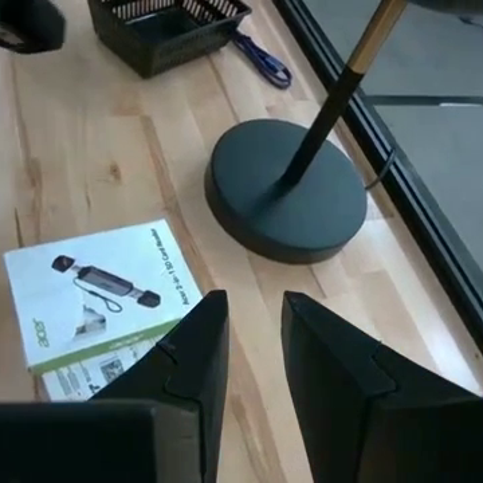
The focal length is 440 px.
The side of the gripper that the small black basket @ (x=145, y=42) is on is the left.
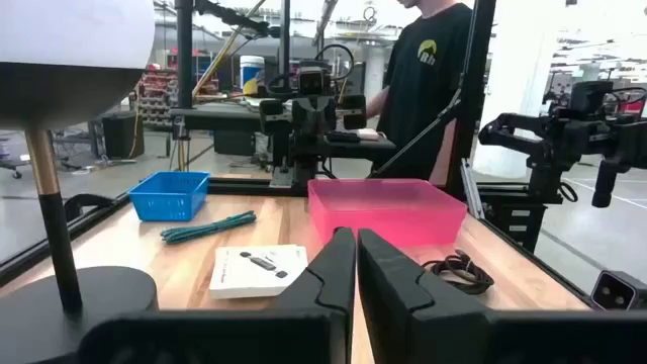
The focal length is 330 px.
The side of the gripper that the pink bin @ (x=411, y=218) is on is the right.
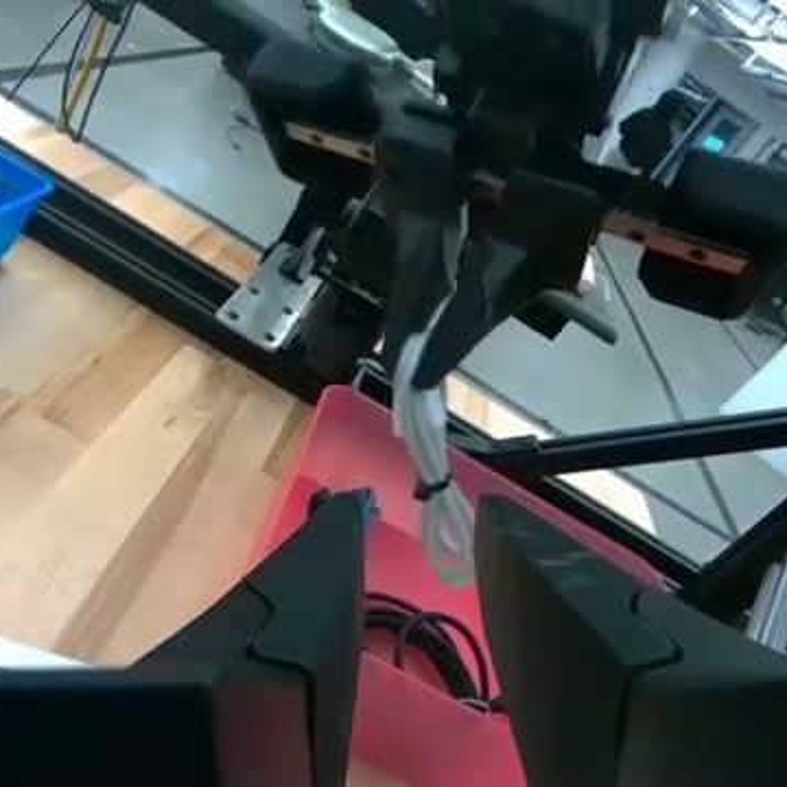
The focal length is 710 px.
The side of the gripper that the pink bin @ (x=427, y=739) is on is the right.
